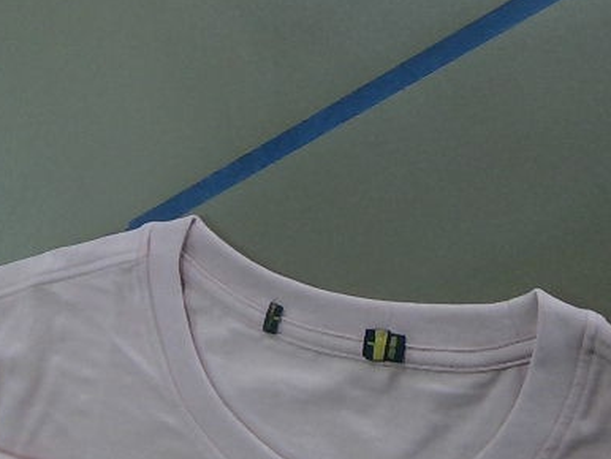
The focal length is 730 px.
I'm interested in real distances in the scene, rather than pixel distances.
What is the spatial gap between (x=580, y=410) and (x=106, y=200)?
0.227 m

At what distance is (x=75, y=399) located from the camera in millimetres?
357

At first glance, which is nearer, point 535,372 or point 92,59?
point 535,372

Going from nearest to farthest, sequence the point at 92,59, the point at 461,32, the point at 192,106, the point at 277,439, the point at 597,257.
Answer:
1. the point at 597,257
2. the point at 461,32
3. the point at 277,439
4. the point at 192,106
5. the point at 92,59

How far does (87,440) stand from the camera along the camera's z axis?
35.3cm

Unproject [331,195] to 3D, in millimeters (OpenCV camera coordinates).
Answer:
(11, -14, 307)

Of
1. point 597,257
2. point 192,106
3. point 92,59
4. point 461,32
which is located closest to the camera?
point 597,257

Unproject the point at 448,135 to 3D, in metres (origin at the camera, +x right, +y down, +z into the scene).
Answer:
(0.057, -0.037, 0.285)

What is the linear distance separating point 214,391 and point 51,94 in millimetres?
168

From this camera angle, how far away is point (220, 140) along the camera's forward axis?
0.331m

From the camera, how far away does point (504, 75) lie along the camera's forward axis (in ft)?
0.907

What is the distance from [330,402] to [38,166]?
0.612ft

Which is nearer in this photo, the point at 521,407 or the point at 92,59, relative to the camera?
the point at 521,407

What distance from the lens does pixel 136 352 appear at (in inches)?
13.58

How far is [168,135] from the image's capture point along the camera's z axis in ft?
1.123

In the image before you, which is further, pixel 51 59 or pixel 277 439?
pixel 51 59

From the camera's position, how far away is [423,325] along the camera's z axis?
0.288 m

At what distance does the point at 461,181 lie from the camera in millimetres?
283

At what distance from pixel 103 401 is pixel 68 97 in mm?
145

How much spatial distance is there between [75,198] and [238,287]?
9.8cm

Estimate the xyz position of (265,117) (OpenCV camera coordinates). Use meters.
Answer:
(-0.018, -0.049, 0.322)

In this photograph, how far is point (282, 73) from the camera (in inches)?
12.55

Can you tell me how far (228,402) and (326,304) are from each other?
0.202ft
